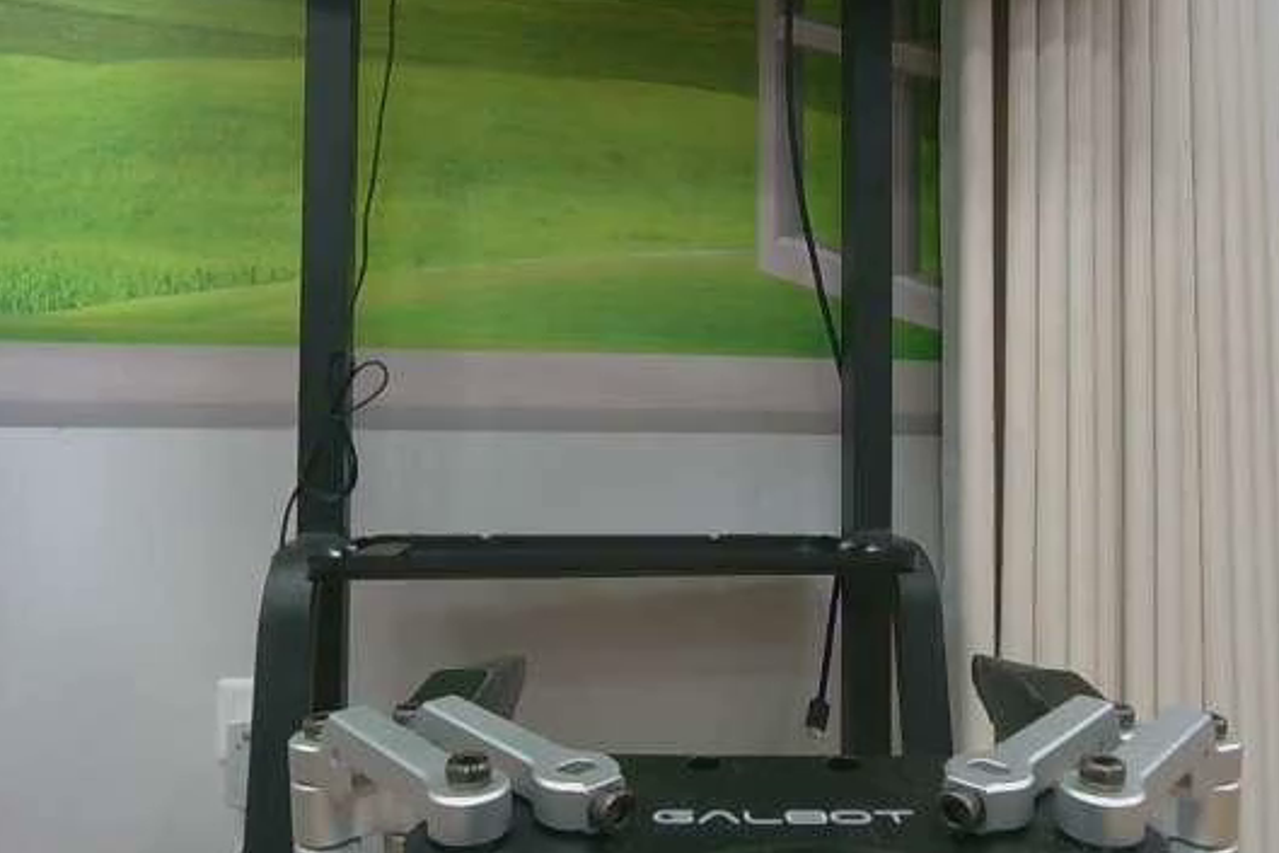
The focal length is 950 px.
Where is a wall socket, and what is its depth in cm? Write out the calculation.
Pixel: (228, 716)
Edge pixels: (234, 677), (234, 808)
Size in the image = 808 - 677 = 131 px
Actual size ≈ 13.2 cm
Depth = focal length · actual size / size in the image = 950 · 13.2 / 131 = 95.7 cm
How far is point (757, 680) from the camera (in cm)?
103.7
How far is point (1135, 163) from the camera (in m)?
0.959
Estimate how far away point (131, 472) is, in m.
0.951
